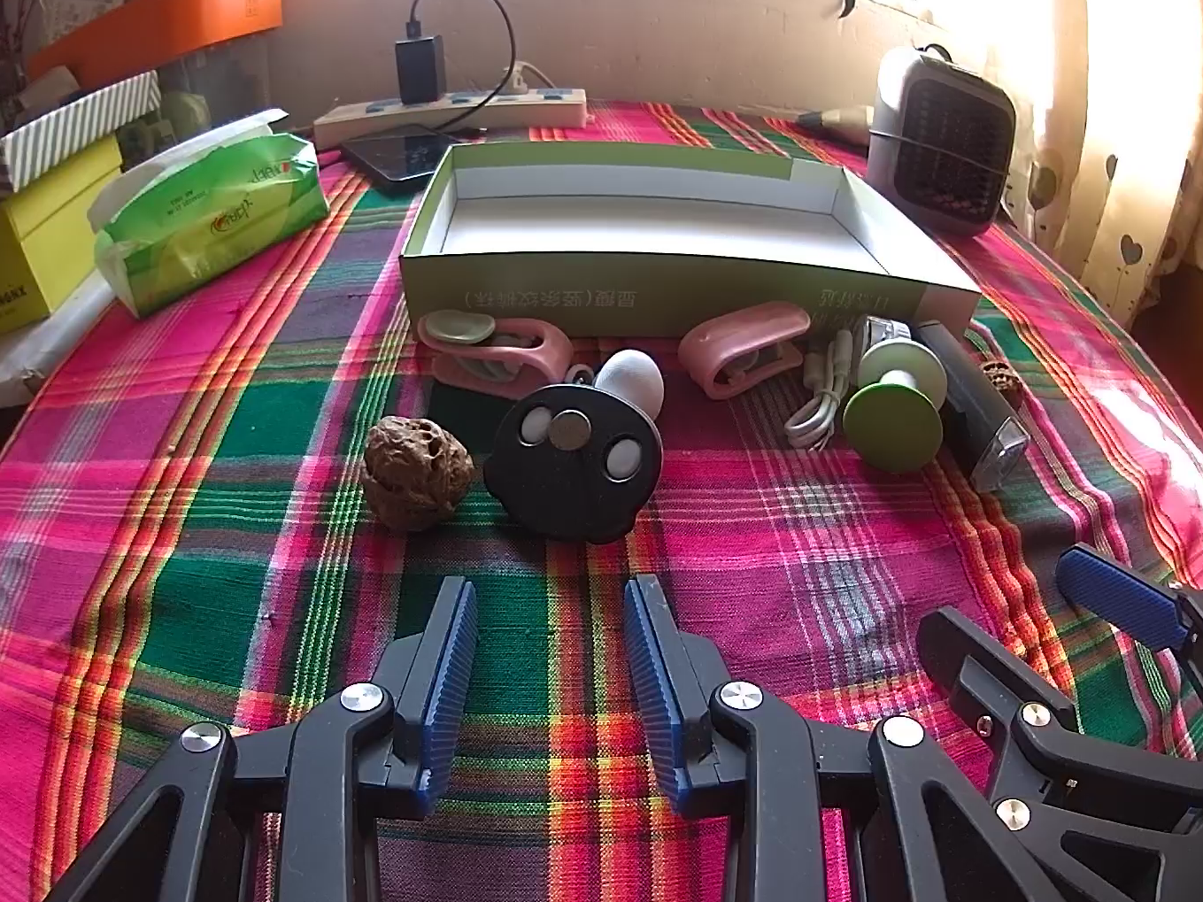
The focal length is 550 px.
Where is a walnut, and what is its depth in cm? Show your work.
Pixel: (415, 470)
Edge pixels: (361, 462), (467, 488)
Size in pixels = sqrt((467 - 361)^2 + (488 - 462)^2) = 109 px
True size: about 2.7 cm
Depth = focal length * true size / size in pixels = 550 * 2.7 / 109 = 13.6 cm
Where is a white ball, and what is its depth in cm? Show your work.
Pixel: (631, 374)
Edge pixels: (606, 362), (663, 395)
Size in pixels = sqrt((663 - 606)^2 + (395 - 362)^2) = 66 px
True size: about 1.9 cm
Depth = focal length * true size / size in pixels = 550 * 1.9 / 66 = 15.8 cm
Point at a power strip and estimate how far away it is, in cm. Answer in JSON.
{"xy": [538, 106], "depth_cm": 40.4}
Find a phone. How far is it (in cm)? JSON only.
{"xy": [400, 162], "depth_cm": 32.8}
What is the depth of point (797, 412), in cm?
16.7
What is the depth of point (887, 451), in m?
0.150
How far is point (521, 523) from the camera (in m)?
0.144
